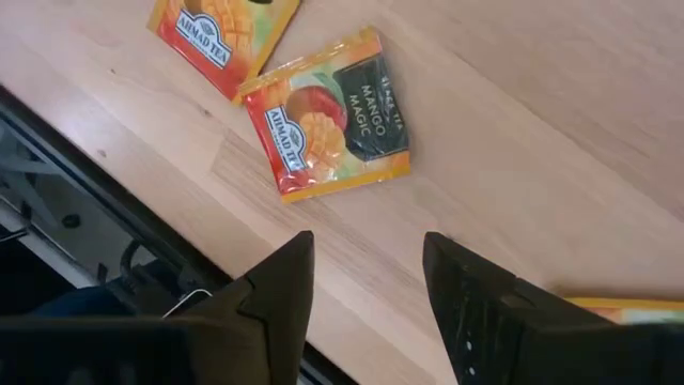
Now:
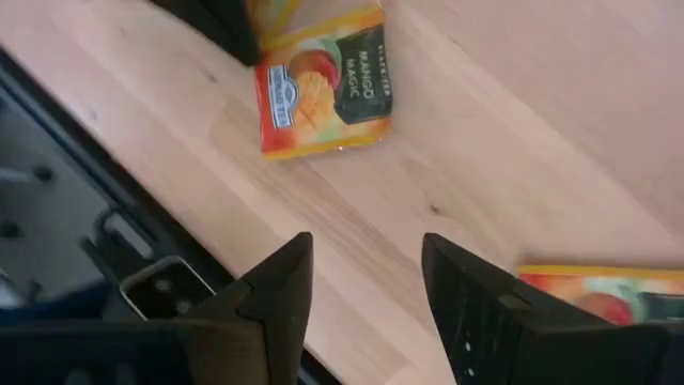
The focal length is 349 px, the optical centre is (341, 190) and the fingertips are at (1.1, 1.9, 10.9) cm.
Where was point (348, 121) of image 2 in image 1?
[365, 158]
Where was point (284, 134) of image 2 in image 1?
[300, 176]
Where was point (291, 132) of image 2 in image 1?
[307, 174]
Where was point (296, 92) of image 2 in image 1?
[303, 136]
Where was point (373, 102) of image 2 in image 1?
[387, 137]
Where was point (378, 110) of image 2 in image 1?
[394, 144]
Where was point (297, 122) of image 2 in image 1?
[311, 165]
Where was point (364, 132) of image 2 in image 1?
[383, 167]
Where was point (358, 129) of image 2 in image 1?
[376, 166]
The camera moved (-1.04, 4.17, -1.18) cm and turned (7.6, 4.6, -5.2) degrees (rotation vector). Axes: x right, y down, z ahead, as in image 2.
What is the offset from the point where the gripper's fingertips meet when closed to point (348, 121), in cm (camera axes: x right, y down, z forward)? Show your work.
Same point in image 1: (365, 158)
Lens distortion: small
Corrected for the turn = (365, 158) rotated by (-7.6, -4.6, 5.2) degrees = (338, 205)
Parallax in y = 205 - 121 = 84 px
Pixels from centre = 205 - 190 = 15 px
Depth = (focal length * move down - pixels from centre * move ahead) / parallax = (349 * 4.17 - 15 * (-1.18)) / 84 = (1455.33 - (-17.7)) / 84 = 1473.03 / 84 = 17.5 cm
Right of the camera = (x - centre x) * depth / focal length = (348 - 341) * 17.5 / 349 = 0.4 cm
Down from the camera = (y - centre y) * depth / focal length = (121 - 190) * 17.5 / 349 = -3.5 cm
Offset = (right, down, depth) - fingertips = (0.4, -3.5, 17.5) - (1.1, 1.9, 10.9) = (-0.7, -5.4, 6.6) cm
Between the fingers? no
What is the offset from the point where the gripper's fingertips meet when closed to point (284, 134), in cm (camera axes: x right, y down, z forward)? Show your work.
Same point in image 1: (300, 176)
Lens distortion: small
Corrected for the turn = (300, 176) rotated by (-7.6, -4.6, 5.2) degrees = (270, 217)
Parallax in y = 217 - 134 = 83 px
Pixels from centre = 217 - 190 = 27 px
Depth = (focal length * move down - pixels from centre * move ahead) / parallax = (349 * 4.17 - 27 * (-1.18)) / 83 = (1455.33 - (-31.86)) / 83 = 1487.19 / 83 = 17.9 cm
Right of the camera = (x - centre x) * depth / focal length = (284 - 341) * 17.9 / 349 = -2.9 cm
Down from the camera = (y - centre y) * depth / focal length = (134 - 190) * 17.9 / 349 = -2.9 cm
Offset = (right, down, depth) - fingertips = (-2.9, -2.9, 17.9) - (1.1, 1.9, 10.9) = (-4.0, -4.8, 7.0) cm
Between the fingers? no
